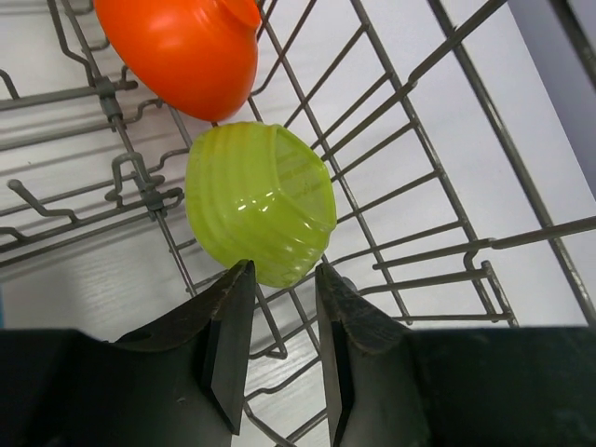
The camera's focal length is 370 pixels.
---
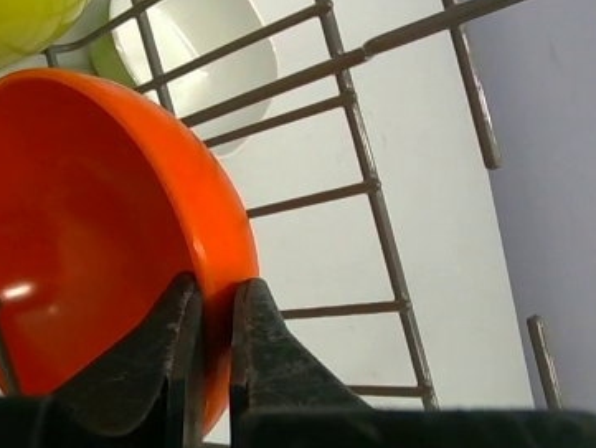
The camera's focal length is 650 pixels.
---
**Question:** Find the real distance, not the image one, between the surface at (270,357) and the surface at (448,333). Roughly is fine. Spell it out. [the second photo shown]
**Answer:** fifty-two centimetres

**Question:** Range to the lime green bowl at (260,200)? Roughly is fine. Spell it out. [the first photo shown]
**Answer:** nineteen centimetres

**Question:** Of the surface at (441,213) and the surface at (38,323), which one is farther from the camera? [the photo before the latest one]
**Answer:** the surface at (441,213)

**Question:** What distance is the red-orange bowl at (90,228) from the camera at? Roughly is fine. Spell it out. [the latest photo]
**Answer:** twenty-one centimetres

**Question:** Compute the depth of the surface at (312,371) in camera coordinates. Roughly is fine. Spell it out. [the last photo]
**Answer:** nine centimetres

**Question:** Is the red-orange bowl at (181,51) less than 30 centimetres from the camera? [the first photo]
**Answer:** yep

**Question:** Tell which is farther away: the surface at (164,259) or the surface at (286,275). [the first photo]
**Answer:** the surface at (164,259)

